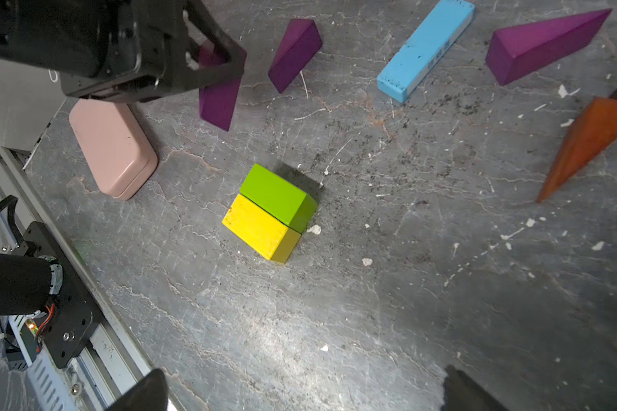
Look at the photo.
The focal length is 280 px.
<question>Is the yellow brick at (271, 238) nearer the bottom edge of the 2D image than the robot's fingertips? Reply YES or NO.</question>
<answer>NO.</answer>
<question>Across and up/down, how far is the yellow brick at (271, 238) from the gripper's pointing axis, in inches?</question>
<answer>Move the gripper 1.3 in left and 0.9 in down.</answer>
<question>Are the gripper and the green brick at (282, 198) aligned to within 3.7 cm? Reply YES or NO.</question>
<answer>YES.</answer>
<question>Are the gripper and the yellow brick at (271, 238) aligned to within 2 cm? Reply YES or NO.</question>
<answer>NO.</answer>
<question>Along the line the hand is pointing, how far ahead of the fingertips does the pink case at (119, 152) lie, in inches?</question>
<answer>Close to 10.0 in.</answer>
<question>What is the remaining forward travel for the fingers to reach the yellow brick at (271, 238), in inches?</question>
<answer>That'd be 5.2 in.</answer>
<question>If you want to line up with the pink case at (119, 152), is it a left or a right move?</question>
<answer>The pink case at (119, 152)? left.</answer>
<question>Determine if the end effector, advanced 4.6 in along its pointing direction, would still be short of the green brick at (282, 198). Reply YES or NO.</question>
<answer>YES.</answer>
